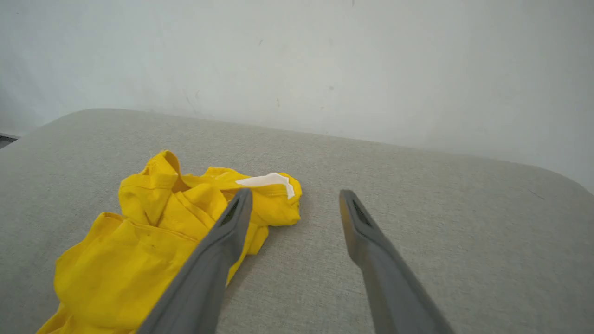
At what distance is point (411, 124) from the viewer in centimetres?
48.8

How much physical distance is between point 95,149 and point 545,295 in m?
0.622

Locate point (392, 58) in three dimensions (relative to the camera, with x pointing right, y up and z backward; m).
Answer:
(0.180, 0.200, -0.420)

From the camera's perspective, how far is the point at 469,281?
0.205m

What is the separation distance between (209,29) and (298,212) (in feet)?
1.504

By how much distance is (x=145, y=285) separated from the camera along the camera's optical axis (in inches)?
6.48

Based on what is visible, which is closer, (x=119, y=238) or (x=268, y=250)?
(x=119, y=238)

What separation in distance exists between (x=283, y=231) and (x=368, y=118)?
0.363 meters

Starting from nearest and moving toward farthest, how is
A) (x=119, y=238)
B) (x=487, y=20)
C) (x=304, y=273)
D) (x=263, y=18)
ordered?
(x=119, y=238) < (x=304, y=273) < (x=487, y=20) < (x=263, y=18)

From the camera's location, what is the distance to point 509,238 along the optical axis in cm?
24.3

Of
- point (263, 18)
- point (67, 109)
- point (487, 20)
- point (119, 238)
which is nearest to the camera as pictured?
point (119, 238)

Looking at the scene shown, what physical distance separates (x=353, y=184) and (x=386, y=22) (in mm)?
296

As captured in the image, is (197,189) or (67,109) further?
(67,109)

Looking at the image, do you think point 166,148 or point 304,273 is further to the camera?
point 166,148

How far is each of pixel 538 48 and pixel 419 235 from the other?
1.257 feet

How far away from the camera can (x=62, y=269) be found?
17.5 centimetres

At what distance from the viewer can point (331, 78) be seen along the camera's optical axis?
1.565 feet

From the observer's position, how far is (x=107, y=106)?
2.482 feet

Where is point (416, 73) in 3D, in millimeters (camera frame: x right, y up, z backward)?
(227, 174, -424)

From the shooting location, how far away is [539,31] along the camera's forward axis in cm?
32.9

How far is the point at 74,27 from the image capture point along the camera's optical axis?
1.921ft

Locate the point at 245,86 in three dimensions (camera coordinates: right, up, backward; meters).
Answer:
(-0.119, 0.193, -0.550)

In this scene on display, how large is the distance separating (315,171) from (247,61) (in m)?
0.333
